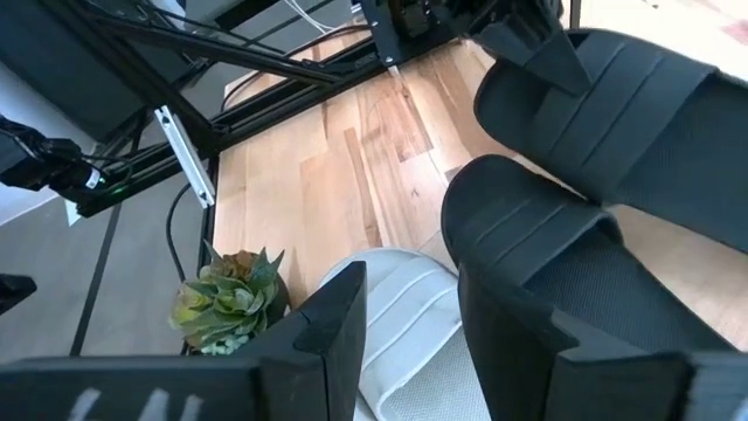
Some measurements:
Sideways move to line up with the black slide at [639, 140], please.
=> right by 14.5 cm
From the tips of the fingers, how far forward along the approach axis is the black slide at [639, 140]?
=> ~13.1 cm
